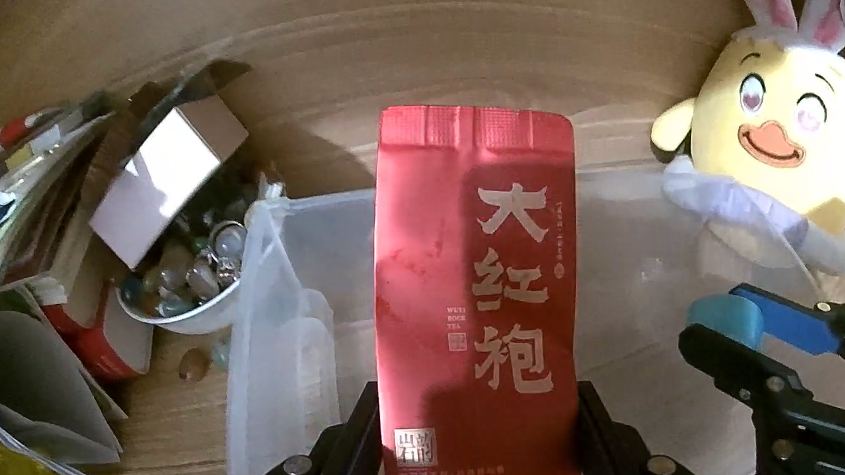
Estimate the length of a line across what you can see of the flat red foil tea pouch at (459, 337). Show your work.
True size ≈ 5.3 cm
Edges: (375, 339), (574, 336)
Apparent size = √((574 - 375)² + (339 - 336)²) = 199 px
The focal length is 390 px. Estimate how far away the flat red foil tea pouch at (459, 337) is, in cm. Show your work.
Depth = focal length · true size / apparent size = 390 · 5.3 / 199 = 10.4 cm
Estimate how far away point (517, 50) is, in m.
0.20
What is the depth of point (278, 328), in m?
0.14
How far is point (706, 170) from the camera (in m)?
0.24
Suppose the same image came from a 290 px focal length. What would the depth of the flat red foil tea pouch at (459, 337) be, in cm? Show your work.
Depth = focal length · true size / apparent size = 290 · 5.3 / 199 = 7.7 cm
